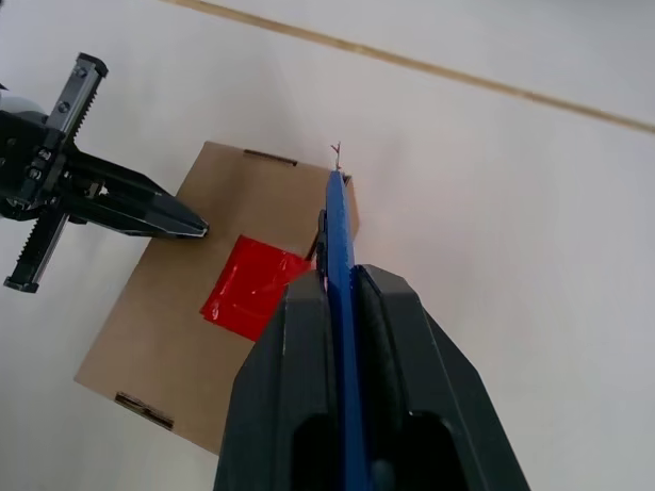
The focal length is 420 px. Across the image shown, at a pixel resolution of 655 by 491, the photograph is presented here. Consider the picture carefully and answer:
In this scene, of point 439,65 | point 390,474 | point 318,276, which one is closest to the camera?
point 390,474

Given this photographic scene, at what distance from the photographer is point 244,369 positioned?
0.06 m

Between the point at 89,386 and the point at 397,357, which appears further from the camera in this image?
the point at 89,386

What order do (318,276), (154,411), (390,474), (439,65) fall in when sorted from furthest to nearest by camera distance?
(439,65)
(154,411)
(318,276)
(390,474)

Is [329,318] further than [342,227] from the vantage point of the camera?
No

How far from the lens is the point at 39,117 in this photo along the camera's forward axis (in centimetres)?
20.0

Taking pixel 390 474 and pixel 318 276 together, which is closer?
pixel 390 474

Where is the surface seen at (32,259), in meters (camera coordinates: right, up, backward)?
(-0.146, -0.007, -0.204)

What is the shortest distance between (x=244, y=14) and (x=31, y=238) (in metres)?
0.28

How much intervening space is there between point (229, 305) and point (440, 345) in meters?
0.14

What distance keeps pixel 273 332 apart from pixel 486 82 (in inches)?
11.57

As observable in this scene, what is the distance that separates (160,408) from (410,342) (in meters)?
0.15

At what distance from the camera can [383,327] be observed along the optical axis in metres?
0.07

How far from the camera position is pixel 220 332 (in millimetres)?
191

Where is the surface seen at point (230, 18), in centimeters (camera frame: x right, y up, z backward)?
(-8.9, 20.9, -38.3)

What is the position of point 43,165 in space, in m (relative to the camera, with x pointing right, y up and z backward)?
(-0.129, 0.036, -0.187)

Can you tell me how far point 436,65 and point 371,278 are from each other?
282mm

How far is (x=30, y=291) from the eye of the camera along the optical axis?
0.683 feet

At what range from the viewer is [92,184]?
0.658 ft

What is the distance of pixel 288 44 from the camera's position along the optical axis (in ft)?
1.16

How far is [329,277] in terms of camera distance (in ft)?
0.29

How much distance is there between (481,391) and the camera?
0.205ft
